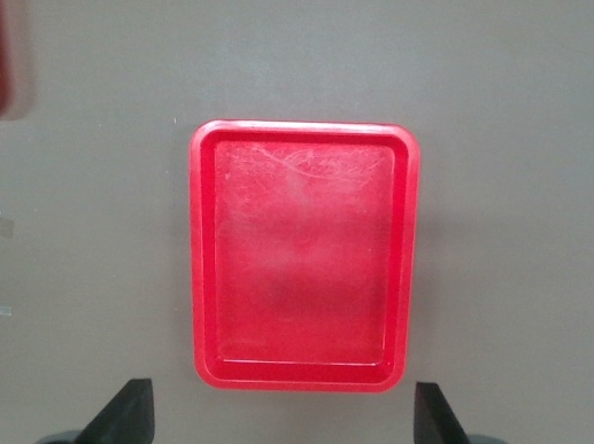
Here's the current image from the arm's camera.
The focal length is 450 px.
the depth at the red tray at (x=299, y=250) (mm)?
roughly 556 millimeters
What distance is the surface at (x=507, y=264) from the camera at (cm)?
roughly 54.8 centimeters
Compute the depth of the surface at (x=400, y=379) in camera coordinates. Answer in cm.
roughly 58.1 centimeters
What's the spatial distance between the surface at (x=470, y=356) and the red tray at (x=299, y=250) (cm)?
roughly 26.6 centimeters
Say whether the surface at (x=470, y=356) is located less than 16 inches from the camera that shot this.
nope
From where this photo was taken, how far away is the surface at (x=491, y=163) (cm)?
roughly 52.8 centimeters
